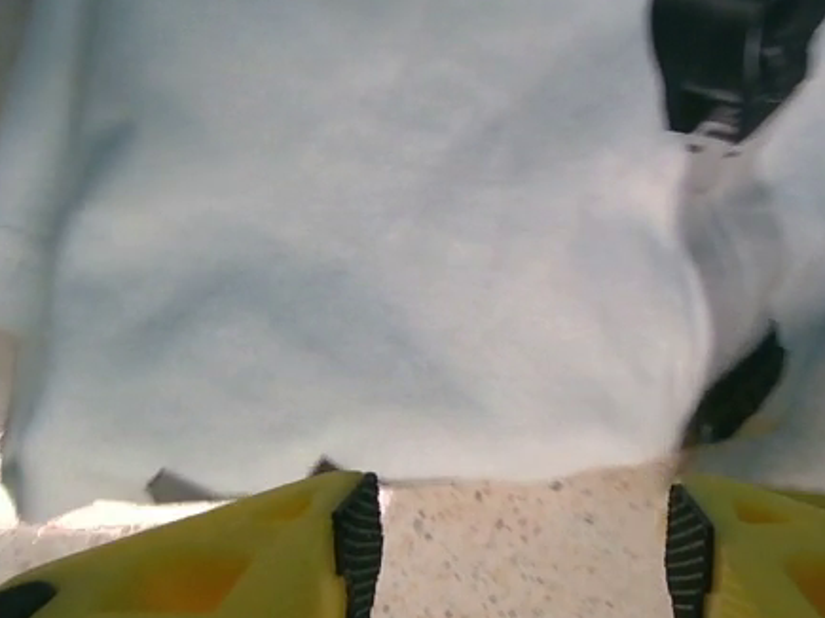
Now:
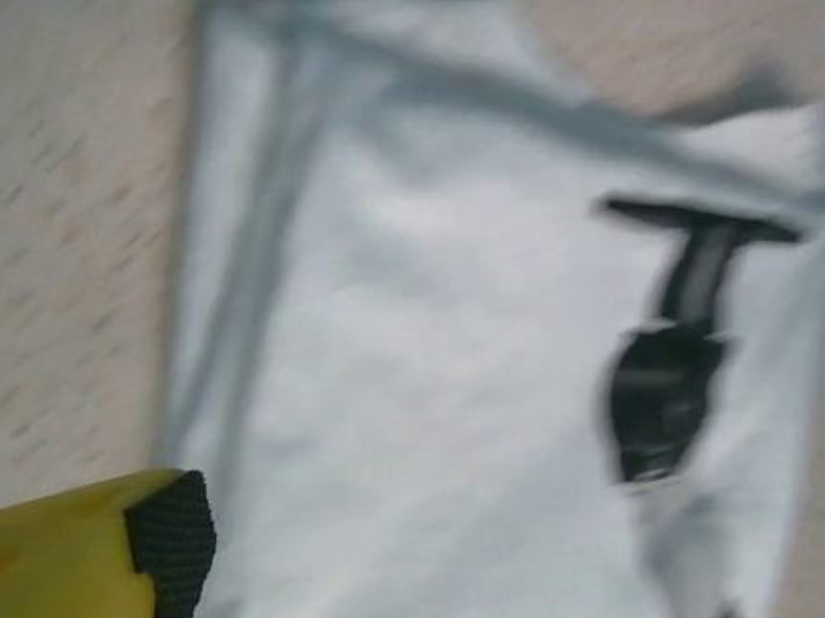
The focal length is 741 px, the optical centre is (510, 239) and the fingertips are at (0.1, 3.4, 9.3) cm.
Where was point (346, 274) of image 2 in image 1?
out of view
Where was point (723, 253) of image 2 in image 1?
out of view
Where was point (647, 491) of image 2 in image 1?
[699, 149]
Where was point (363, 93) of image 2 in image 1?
out of view
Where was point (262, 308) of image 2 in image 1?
out of view
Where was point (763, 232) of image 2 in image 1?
out of view
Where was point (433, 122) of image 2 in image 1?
out of view
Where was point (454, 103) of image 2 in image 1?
out of view
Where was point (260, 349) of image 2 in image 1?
out of view
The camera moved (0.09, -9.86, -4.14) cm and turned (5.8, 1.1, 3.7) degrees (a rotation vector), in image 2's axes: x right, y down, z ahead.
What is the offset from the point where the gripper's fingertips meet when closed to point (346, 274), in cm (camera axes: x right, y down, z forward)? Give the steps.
Same point in image 1: out of view, so can't triangulate
Depth by eye: about 18.4 cm
Right of the camera = (x - centre x) * depth / focal length = (346 - 510) * 18.4 / 741 = -4.1 cm
Down from the camera = (y - centre y) * depth / focal length = (274 - 239) * 18.4 / 741 = 0.9 cm
Offset = (right, down, depth) - fingertips = (-4.1, 0.9, 18.4) - (0.1, 3.4, 9.3) = (-4.2, -2.5, 9.1) cm
Is that point where the fingertips would close? no
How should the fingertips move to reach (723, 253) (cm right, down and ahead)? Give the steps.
Same point in image 1: out of view, so can't triangulate
Depth by eye: about 27.0 cm
Right of the camera = (x - centre x) * depth / focal length = (723 - 510) * 27.0 / 741 = 7.8 cm
Down from the camera = (y - centre y) * depth / focal length = (253 - 239) * 27.0 / 741 = 0.5 cm
Offset = (right, down, depth) - fingertips = (7.8, 0.5, 27.0) - (0.1, 3.4, 9.3) = (7.7, -2.9, 17.7) cm
Is that point where the fingertips would close? no
